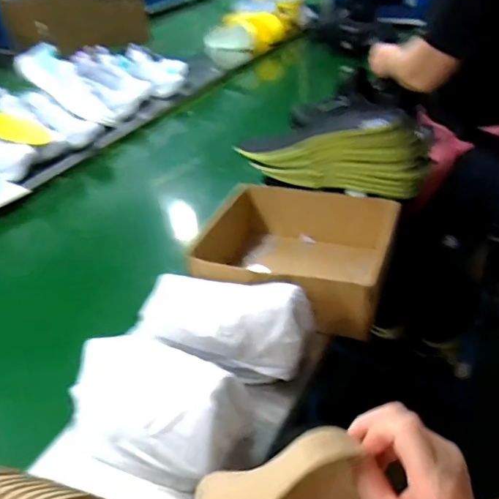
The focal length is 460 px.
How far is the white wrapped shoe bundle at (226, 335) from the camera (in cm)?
57.9
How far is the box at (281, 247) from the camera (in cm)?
72.3
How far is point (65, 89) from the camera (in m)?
1.131
